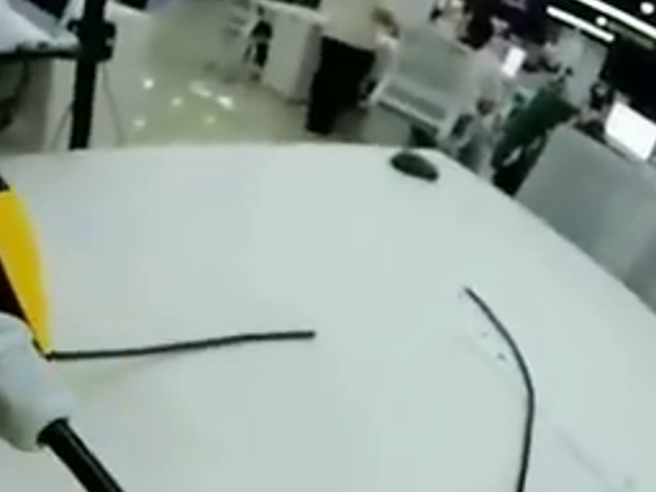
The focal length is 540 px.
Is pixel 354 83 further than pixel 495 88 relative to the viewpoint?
Yes

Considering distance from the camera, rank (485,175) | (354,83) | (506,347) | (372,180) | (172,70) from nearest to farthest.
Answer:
1. (506,347)
2. (372,180)
3. (485,175)
4. (354,83)
5. (172,70)

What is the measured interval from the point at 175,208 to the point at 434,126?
108.62 inches

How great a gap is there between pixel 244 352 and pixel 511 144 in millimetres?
2668

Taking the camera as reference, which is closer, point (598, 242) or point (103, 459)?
point (103, 459)

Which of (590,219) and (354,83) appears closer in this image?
(590,219)

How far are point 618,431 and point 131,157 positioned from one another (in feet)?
2.256

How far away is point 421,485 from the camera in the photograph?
0.366m

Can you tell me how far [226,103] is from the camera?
3.945 m

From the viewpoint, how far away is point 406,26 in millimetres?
3307

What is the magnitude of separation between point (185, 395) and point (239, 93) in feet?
13.812

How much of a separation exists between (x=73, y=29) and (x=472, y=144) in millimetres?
2872

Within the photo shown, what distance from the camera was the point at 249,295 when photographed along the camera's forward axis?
1.607ft

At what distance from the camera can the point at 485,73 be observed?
3.134m

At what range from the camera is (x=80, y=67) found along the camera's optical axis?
2.383 feet

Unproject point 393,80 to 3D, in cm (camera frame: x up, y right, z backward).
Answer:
(100.7, 44.5, -324.5)

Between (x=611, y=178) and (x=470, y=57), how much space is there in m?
2.094

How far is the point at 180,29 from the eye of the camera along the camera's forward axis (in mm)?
4956

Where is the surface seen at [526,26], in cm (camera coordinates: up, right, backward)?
(153.8, 149.7, -346.7)

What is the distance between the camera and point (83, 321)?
1.250ft

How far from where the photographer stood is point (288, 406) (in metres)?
0.386

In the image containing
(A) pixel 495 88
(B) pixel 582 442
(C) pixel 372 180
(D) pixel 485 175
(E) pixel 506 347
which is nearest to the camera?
(B) pixel 582 442

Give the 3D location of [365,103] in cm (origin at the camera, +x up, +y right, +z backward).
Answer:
(99.5, 30.1, -376.4)
